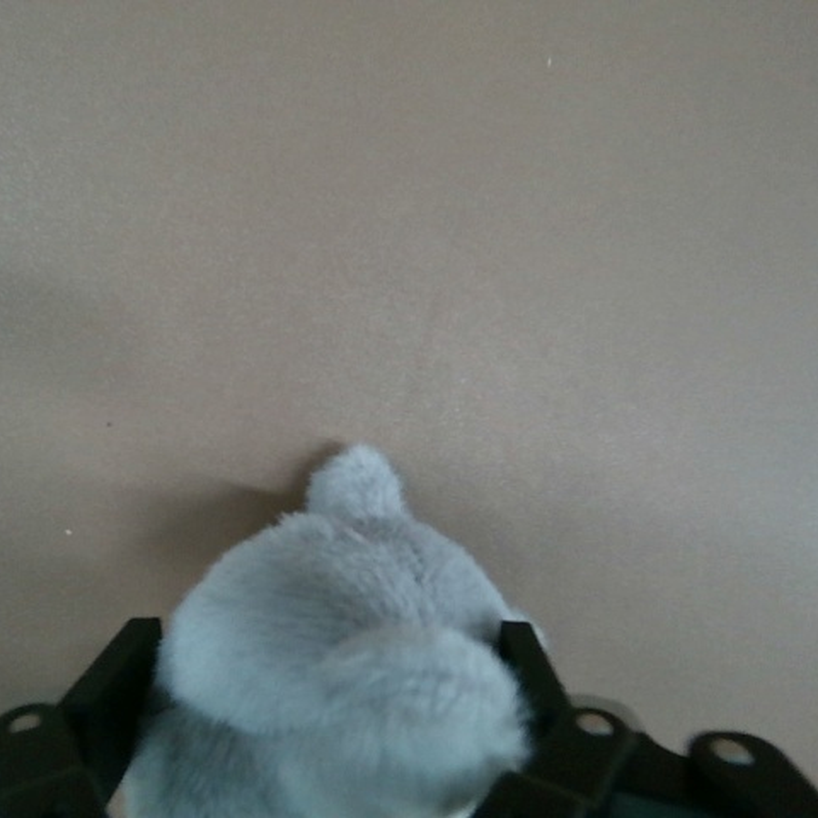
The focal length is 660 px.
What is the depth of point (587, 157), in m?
0.188
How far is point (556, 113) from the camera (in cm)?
18.4
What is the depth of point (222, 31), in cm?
16.0
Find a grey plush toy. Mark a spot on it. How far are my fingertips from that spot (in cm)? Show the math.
Where the fingertips would meet: at (330, 666), depth ≈ 16.4 cm
Grey plush toy: at (341, 655), depth ≈ 11.9 cm
Forward = object depth - fingertip depth = 11.9 - 16.4 = -4.5 cm
Right of the fingertips ≈ 0.5 cm
Down from the fingertips ≈ -1.9 cm
Total distance = sqrt(forward^2 + right^2 + down^2) = sqrt((-4.5)^2 + 0.5^2 + (-1.9)^2) = 4.9 cm
